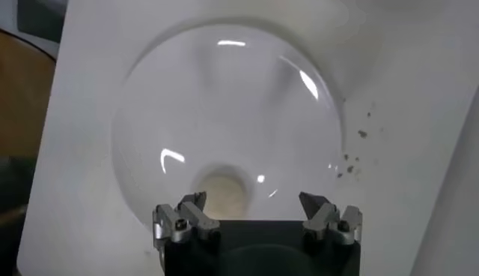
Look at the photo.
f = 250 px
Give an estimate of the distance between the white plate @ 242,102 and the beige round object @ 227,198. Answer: 139 mm
